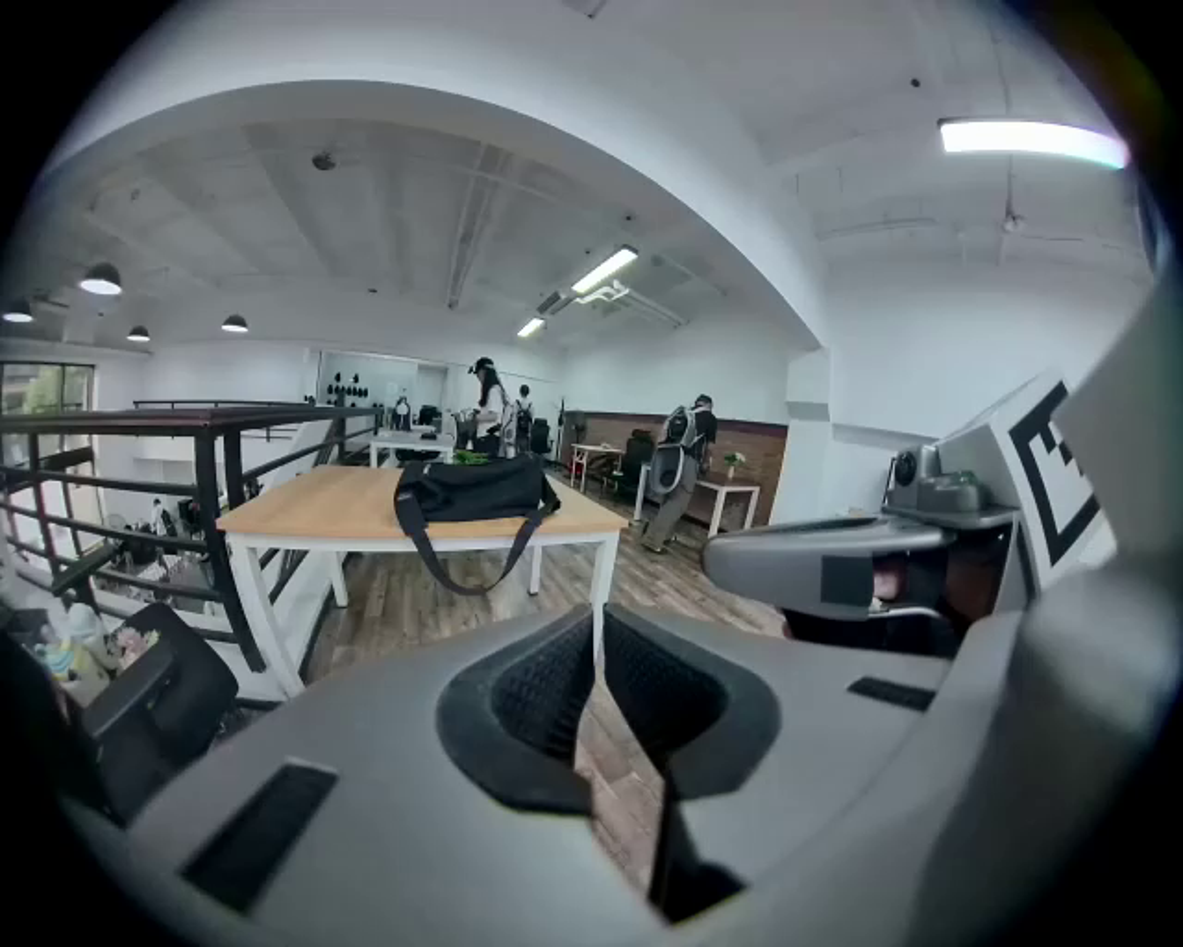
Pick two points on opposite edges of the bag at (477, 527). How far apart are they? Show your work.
Actual size: about 35.4 cm
Endpoints: (403, 531), (538, 524)
Apparent size = sqrt((538 - 403)^2 + (531 - 524)^2) = 135 px
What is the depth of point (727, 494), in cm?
300.3
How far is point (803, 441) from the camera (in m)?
2.261
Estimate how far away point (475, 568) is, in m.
1.793
